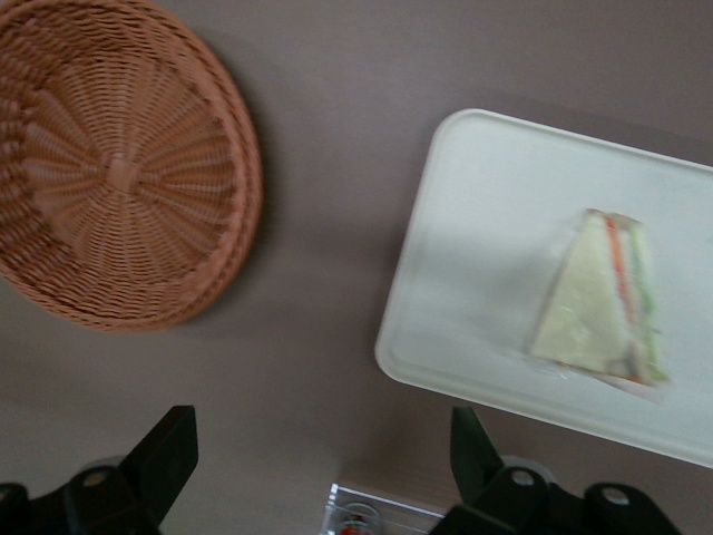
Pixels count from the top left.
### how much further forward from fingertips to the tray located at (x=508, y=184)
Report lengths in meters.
approx. 0.237 meters

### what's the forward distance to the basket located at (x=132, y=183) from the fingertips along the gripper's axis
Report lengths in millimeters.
approx. 276 millimeters

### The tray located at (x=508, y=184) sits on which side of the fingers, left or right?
right

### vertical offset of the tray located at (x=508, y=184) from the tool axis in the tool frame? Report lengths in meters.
up by 0.093 meters

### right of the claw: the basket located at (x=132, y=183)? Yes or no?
no

